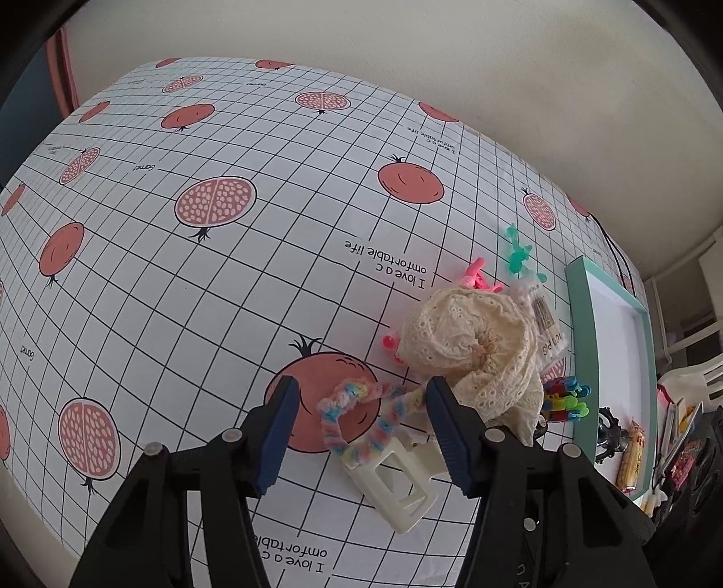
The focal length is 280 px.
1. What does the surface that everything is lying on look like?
It is a table covered with a white cloth that has a black grid and a red fruit pattern.
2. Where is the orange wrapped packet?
in the white tray with the mint-green rim
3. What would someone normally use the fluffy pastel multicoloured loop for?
tying up hair
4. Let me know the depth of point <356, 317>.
186 millimetres
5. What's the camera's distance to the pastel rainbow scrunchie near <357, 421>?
161 millimetres
